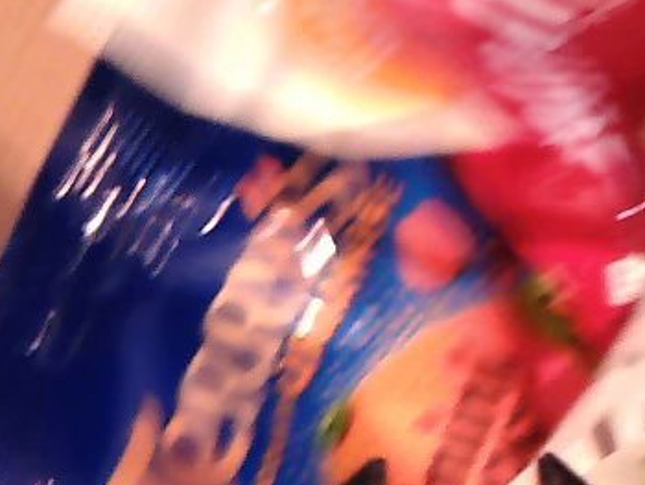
Compute the depth of the spot at x=448, y=85 in camera coordinates. (Unit: meters) The spot at x=448, y=85 has a depth from the camera of 0.169 m.
What depth would a depth sensor at the camera report for the spot at x=524, y=426 in meters? The depth of the spot at x=524, y=426 is 0.177 m.
What is the distance between the camera and the spot at x=570, y=104 in meters? The distance between the lens and the spot at x=570, y=104 is 0.168 m.
How far back from the lens is the spot at x=100, y=327 in meters? The camera sees the spot at x=100, y=327 at a depth of 0.183 m.
If I'm looking through this camera, how far away is the spot at x=542, y=441 in meters? The spot at x=542, y=441 has a depth from the camera of 0.177 m.
Camera-to-spot at x=155, y=120 range in meters? The spot at x=155, y=120 appears at a camera distance of 0.178 m.
Estimate depth: the spot at x=50, y=347. (Unit: meters) From the look of it, the spot at x=50, y=347 is 0.184 m from the camera.
